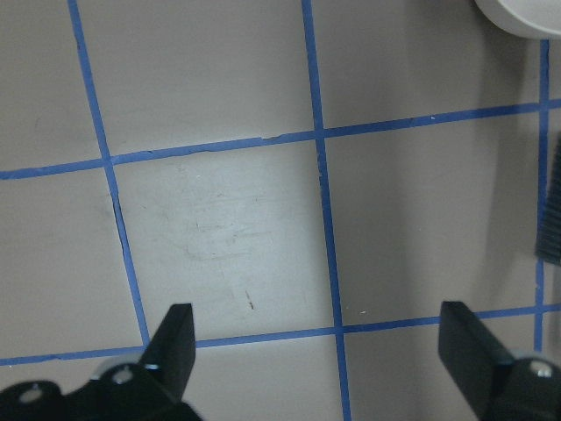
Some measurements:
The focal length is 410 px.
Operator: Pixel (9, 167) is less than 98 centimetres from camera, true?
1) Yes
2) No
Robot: 1
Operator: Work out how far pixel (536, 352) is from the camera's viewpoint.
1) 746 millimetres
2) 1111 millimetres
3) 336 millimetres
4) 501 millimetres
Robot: 4
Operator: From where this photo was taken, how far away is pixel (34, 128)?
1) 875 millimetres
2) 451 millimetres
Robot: 2
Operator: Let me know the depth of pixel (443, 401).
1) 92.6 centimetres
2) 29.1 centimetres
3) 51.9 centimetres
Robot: 3
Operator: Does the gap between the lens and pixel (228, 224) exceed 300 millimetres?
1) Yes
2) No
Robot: 1
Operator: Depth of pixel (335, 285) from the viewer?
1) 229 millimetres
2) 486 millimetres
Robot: 2
